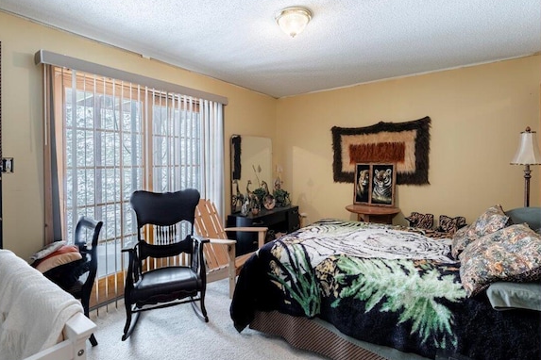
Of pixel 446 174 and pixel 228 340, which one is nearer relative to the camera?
pixel 228 340

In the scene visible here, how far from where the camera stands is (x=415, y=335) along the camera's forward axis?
1.61 meters

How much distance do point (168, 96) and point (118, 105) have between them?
57cm

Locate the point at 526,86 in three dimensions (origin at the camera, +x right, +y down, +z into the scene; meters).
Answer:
(2.70, -1.00, 3.03)

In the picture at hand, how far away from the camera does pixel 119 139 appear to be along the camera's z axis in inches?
102

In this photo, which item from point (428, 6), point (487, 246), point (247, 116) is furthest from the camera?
point (247, 116)

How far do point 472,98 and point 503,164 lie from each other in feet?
2.70

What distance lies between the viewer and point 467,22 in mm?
2298

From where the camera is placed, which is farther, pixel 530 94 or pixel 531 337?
pixel 530 94

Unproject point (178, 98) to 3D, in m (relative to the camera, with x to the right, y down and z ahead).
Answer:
(-1.03, -0.91, 3.13)

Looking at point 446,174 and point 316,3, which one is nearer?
point 316,3

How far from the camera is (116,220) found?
263 centimetres

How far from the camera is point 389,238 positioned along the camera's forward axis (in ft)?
8.71

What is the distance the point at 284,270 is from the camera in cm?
213

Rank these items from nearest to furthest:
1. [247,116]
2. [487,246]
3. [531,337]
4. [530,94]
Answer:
[531,337]
[487,246]
[530,94]
[247,116]

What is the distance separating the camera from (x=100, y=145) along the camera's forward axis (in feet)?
8.10

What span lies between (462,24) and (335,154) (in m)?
2.23

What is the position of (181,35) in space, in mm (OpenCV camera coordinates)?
(-793, -1292, 2482)

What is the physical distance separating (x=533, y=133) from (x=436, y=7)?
1648 millimetres

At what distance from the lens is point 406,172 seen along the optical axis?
3751mm

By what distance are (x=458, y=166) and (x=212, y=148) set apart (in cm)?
301

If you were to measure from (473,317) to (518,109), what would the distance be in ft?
8.88

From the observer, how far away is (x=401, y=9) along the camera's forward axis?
2.10m
